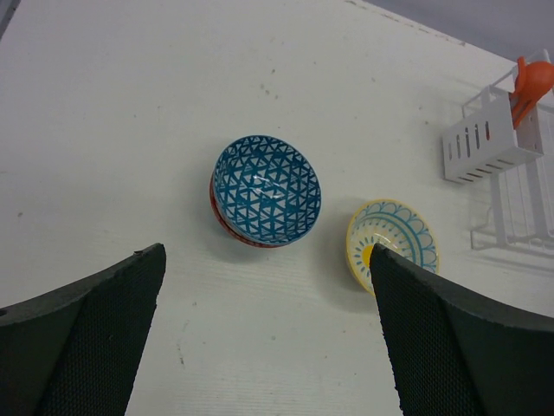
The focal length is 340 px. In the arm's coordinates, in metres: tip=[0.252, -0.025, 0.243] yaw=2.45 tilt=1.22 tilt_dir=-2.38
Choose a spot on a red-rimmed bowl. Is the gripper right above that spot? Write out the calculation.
Red-rimmed bowl: at (227, 227)
Spot straight below the gripper: (208, 307)
Error right in the image ~ 0.007 m
Error up in the image ~ 0.072 m
Image right, in the arm's axes = (cos(yaw), sin(yaw)) = (cos(2.45), sin(2.45)) = (-0.770, 0.638)
Image up, in the arm's axes = (-sin(yaw), cos(yaw)) = (-0.638, -0.770)
Move = error right * image right + error up * image up = 0.007 * (-0.770, 0.638) + 0.072 * (-0.638, -0.770) = (-0.051, -0.051) m
Target = tip + move = (0.252, -0.025) + (-0.051, -0.051) = (0.201, -0.076) m
Length of the move = sqrt((-0.051)**2 + (-0.051)**2) = 0.072 m
Lined up (within 0.02 m)? 0.072 >= 0.02, so no
